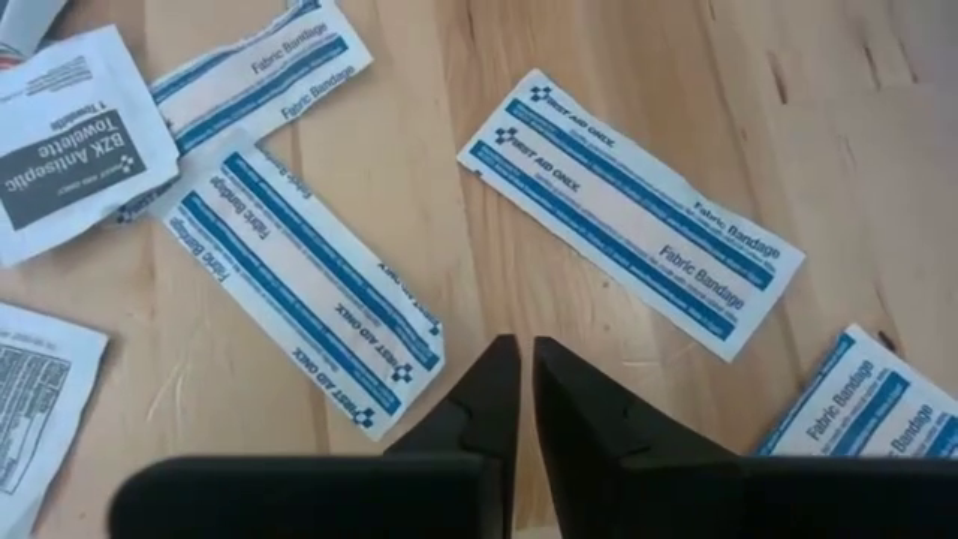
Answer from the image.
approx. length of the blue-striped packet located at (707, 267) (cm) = 9
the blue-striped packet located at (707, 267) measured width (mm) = 35
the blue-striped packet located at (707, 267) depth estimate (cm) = 13
